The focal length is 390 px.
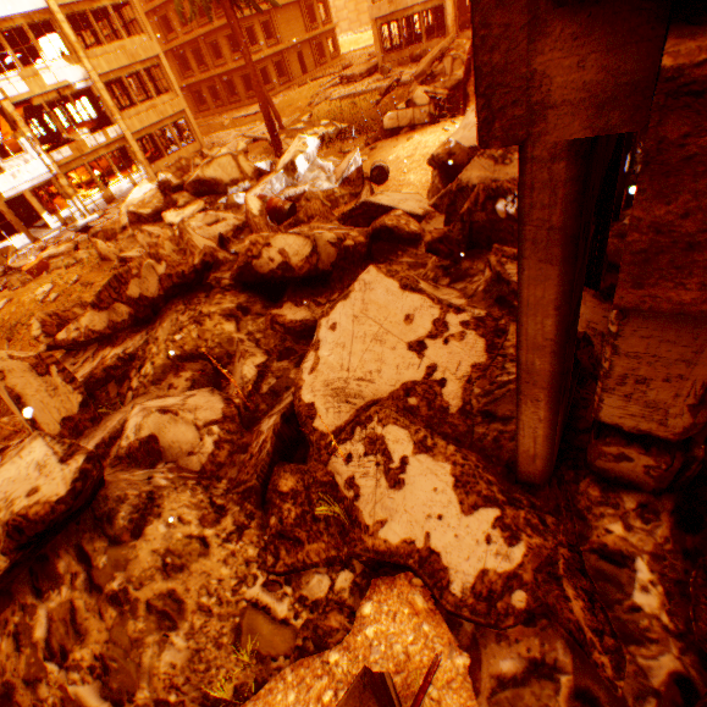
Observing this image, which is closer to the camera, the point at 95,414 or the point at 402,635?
the point at 402,635

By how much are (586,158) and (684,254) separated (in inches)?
16.3

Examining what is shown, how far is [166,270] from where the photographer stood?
5143 mm

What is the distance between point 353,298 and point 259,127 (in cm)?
3071

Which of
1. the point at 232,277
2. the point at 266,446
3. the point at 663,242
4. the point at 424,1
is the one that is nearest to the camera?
the point at 663,242

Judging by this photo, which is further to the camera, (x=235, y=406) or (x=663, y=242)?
(x=235, y=406)

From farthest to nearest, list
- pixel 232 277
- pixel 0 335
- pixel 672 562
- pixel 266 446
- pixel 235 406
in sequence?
pixel 0 335
pixel 232 277
pixel 235 406
pixel 266 446
pixel 672 562

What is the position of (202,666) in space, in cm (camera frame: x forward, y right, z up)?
(239, -96, -197)

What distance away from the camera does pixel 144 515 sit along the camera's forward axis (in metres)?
2.75

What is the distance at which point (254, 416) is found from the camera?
4.20m

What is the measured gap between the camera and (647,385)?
5.10 feet

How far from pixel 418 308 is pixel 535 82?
2.55 meters

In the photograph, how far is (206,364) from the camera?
4975 mm

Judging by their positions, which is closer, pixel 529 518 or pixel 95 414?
pixel 529 518

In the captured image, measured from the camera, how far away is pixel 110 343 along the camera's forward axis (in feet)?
18.2

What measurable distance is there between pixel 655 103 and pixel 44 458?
343cm

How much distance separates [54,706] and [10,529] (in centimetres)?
114

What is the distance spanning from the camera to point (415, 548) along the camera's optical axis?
255cm

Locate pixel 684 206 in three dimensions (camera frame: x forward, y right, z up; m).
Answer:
(0.92, 0.75, 0.33)

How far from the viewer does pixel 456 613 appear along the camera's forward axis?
2324 millimetres

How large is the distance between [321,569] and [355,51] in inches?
2456

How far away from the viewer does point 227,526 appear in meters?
2.84

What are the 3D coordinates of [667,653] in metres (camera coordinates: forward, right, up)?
(1.82, 1.45, -1.40)
